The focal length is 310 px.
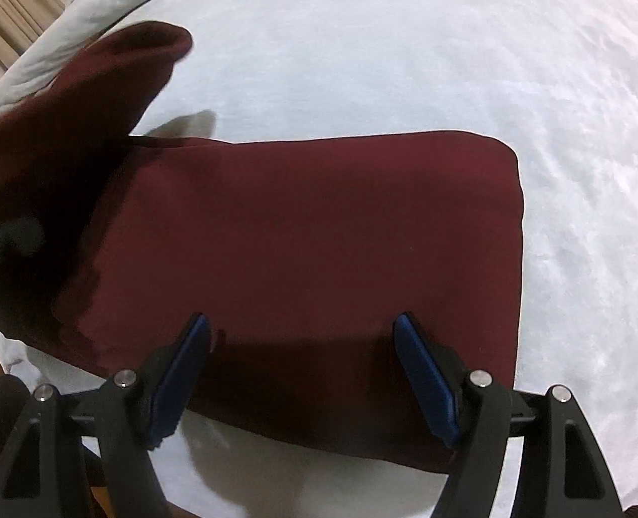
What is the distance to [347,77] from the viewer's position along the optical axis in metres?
0.217

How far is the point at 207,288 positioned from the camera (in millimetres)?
147

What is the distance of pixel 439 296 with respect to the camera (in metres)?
0.127

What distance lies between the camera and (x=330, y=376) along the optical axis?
126 mm

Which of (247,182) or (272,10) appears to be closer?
(247,182)

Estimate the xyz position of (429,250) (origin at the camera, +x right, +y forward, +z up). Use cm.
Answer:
(5.0, 13.3, 0.4)

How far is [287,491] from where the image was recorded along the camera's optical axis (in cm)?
13.7

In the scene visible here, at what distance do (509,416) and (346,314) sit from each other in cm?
8.3

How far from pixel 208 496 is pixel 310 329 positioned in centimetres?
13.5

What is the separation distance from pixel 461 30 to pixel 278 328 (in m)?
0.302

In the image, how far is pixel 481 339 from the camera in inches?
4.61

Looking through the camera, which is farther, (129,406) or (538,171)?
(538,171)

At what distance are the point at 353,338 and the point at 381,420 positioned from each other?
0.039 meters

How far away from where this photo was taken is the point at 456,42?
0.204m

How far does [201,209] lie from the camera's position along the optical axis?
0.161 metres

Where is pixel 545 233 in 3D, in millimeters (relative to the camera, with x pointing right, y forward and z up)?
(127, 138, 12)

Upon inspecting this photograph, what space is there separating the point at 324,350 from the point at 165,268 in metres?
0.095

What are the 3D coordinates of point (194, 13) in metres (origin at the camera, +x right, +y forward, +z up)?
(-0.191, 0.339, 0.384)

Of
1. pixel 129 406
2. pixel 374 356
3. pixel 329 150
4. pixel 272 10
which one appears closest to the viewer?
pixel 129 406

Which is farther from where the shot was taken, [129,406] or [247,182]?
[247,182]

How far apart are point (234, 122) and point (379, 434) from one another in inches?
9.38

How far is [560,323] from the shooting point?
0.124 meters

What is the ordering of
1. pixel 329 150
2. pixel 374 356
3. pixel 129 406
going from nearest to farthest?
pixel 129 406, pixel 374 356, pixel 329 150
